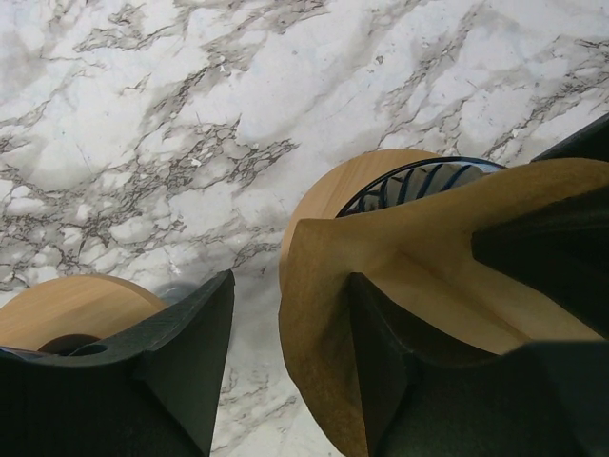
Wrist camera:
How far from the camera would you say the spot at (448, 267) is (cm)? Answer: About 14.7 cm
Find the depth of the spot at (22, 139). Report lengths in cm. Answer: About 33.7 cm
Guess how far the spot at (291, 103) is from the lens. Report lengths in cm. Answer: About 32.9 cm
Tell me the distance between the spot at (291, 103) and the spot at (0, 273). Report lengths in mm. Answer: About 308 mm
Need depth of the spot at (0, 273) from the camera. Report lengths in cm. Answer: About 33.8 cm
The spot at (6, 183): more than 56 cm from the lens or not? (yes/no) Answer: No
